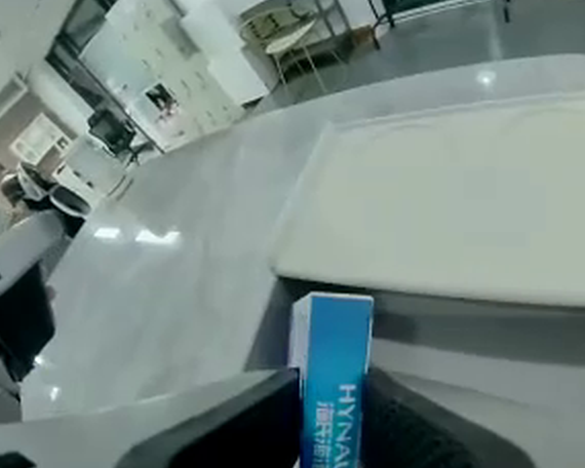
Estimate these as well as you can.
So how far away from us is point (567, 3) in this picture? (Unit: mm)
1293

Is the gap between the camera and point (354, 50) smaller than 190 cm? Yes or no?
no

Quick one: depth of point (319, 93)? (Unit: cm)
224.5

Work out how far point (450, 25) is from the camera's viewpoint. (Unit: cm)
183.0

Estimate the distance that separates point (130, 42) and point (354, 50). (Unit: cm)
229.0

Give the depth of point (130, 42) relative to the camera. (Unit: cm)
278.4

